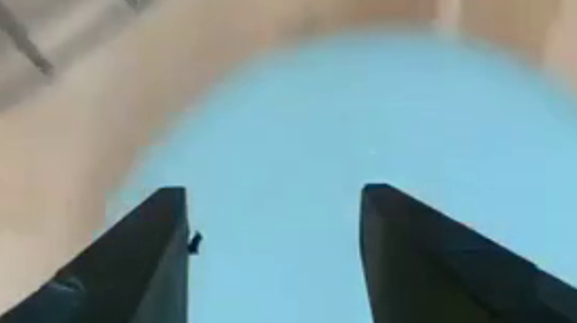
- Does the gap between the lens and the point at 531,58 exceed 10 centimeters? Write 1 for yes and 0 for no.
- 1
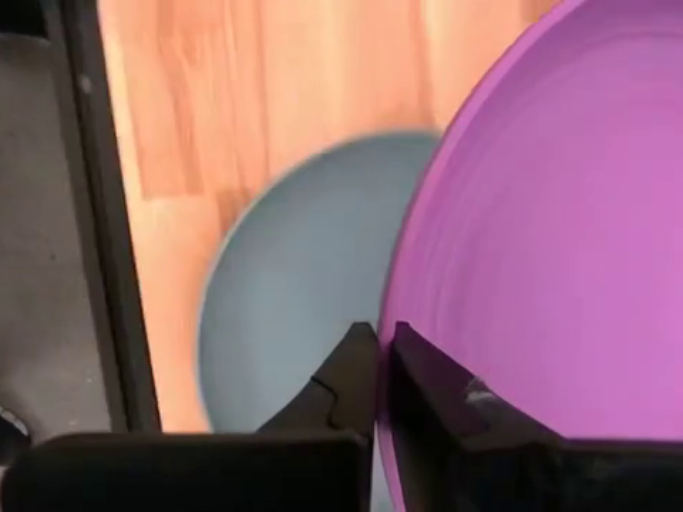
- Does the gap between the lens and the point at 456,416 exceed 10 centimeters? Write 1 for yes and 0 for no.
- 0
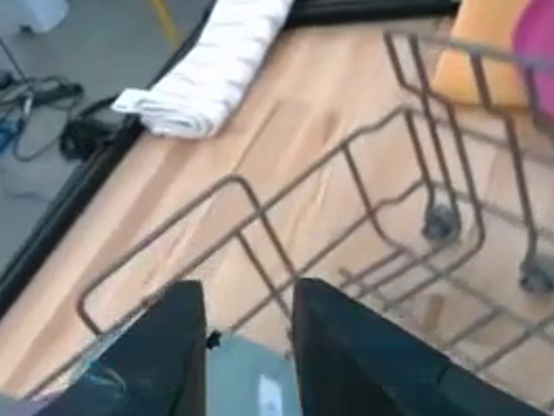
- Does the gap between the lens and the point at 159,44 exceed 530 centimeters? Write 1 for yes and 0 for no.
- 0
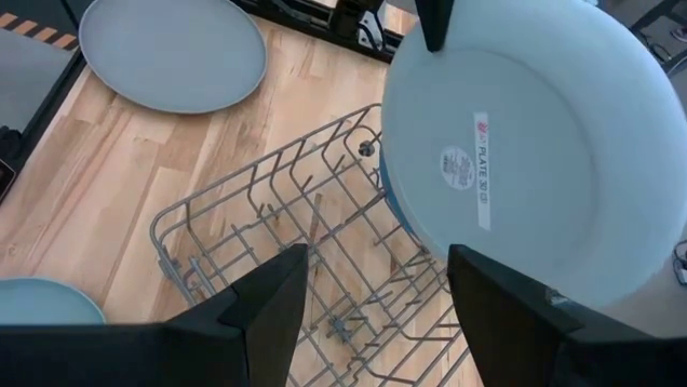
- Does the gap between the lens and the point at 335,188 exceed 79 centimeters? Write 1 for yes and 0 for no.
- 0
